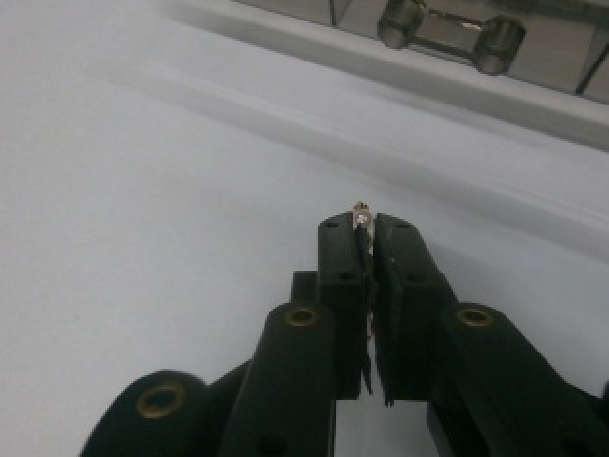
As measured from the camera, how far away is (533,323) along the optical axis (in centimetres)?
11.8

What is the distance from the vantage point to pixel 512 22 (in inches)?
3.75

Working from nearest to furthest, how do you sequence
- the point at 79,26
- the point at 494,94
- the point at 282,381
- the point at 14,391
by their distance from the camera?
the point at 282,381, the point at 14,391, the point at 494,94, the point at 79,26

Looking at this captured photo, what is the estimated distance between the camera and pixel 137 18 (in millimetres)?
192

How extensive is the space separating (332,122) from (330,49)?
3.6cm

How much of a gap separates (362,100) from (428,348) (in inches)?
4.25

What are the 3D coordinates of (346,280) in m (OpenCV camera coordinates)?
(0.008, 0.010, 0.079)

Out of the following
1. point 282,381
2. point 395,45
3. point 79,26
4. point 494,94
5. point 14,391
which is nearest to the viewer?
point 282,381

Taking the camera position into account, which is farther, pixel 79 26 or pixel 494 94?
pixel 79 26

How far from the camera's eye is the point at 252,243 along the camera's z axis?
139 mm

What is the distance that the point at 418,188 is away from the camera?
0.14 metres

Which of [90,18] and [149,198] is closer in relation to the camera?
[149,198]

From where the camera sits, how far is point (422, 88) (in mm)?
156

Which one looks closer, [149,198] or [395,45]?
[395,45]

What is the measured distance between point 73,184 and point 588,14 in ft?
0.54

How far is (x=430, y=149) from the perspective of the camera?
0.477ft

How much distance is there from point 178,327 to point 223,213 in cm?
3.9

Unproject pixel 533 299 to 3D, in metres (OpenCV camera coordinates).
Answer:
(0.067, 0.021, 0.120)

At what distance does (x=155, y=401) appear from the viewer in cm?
5.9

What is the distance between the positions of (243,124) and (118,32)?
0.267 feet

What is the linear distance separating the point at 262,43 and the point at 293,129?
0.154 ft

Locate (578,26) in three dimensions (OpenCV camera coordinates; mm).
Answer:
(61, -45, 90)

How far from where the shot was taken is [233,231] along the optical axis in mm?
142
